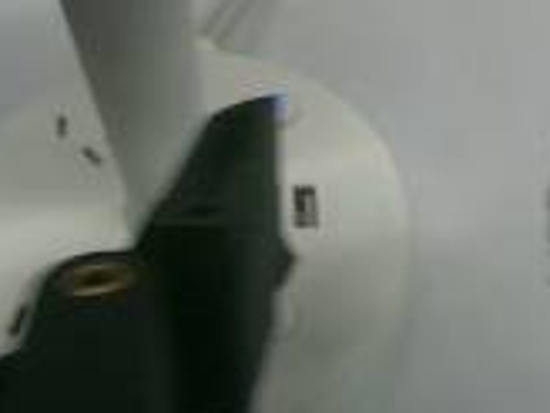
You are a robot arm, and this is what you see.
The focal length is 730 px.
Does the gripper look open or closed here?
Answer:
It looks closed, with no clear gap between its dark fingers.
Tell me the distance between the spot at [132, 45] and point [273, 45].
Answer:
about 13.9 cm
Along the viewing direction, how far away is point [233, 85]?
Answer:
about 20.7 cm
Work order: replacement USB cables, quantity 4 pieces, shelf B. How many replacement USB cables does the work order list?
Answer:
The work order lists 4 pieces.
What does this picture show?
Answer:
A blurry dark gripper reaches over a round white base with a rectangular port and a pale upright post, on a light surface.
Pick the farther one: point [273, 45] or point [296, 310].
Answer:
point [273, 45]
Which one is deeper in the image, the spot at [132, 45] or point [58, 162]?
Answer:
point [58, 162]
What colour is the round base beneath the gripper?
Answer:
White or off-white.
